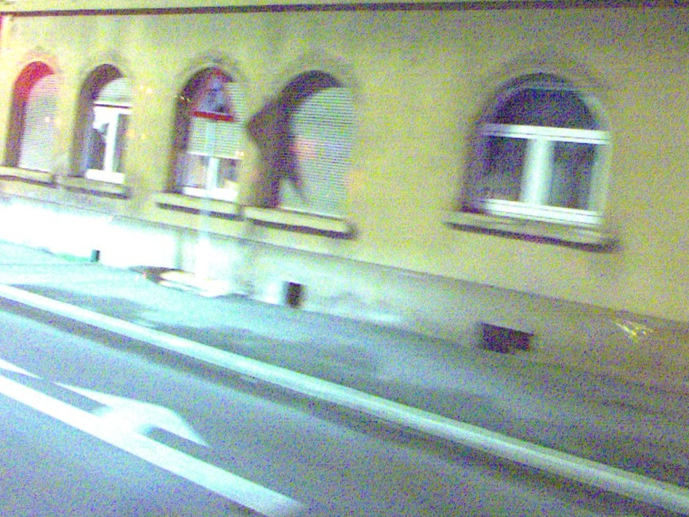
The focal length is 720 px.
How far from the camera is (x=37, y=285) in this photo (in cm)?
905

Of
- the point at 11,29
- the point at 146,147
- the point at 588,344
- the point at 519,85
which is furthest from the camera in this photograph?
the point at 11,29

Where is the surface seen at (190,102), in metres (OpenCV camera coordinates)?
(-2.26, -2.23, 10.79)

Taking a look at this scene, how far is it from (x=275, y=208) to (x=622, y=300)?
4813 mm

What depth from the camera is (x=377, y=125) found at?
875 centimetres

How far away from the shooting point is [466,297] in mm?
8007

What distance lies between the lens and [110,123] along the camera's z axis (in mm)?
11904

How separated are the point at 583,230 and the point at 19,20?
10467 millimetres

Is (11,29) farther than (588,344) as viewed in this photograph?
Yes

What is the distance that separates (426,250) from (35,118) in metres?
8.10

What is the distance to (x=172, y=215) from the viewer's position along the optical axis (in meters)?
10.7

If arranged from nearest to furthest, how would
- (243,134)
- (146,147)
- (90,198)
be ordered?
(243,134) < (146,147) < (90,198)

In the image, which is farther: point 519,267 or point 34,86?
point 34,86

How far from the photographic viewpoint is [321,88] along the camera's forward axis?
31.0 ft

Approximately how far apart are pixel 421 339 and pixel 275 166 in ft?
10.6

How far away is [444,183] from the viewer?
821 centimetres

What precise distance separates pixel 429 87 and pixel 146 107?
479 cm

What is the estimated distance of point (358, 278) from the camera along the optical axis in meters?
8.82

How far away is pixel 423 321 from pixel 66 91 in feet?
24.4

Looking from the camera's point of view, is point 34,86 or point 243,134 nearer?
point 243,134

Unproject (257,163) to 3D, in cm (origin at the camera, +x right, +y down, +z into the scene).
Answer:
(-116, -124, 977)

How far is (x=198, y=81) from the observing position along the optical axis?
1065cm

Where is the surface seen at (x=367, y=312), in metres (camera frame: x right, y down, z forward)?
(0.29, 0.63, 8.73)
